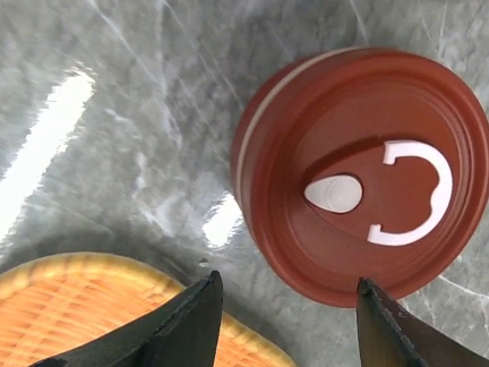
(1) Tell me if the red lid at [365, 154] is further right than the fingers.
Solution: yes
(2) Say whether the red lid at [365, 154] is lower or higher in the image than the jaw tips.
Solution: higher
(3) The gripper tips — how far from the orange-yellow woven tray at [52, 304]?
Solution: 13.6 centimeters
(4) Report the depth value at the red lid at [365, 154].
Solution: 18.0 centimeters
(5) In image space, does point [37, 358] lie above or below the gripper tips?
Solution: below
